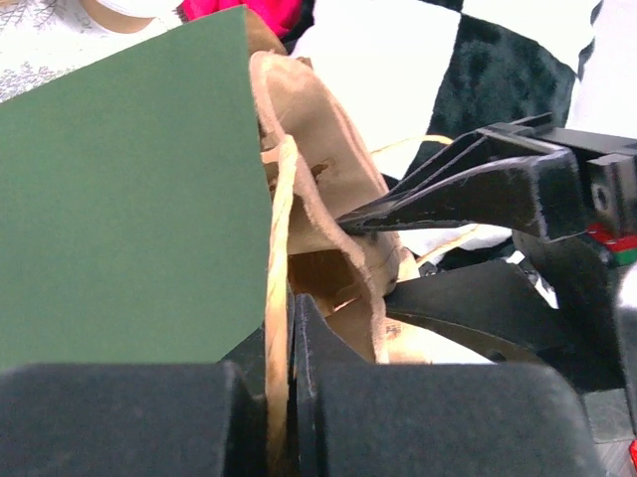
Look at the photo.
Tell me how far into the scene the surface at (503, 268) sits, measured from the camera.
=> It's 0.194 metres away.
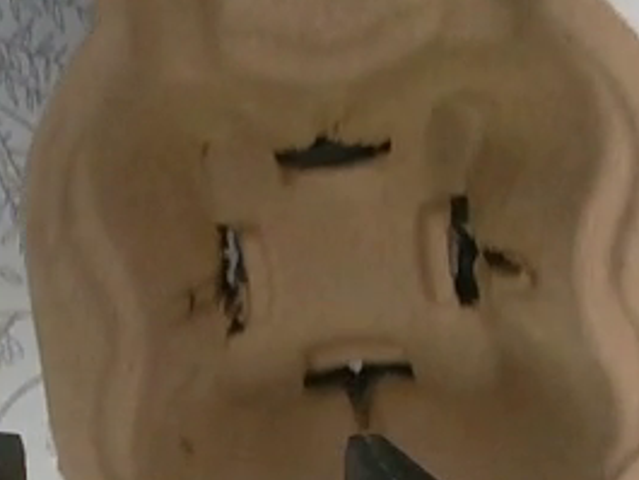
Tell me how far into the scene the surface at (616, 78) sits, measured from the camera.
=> It's 0.163 metres away.
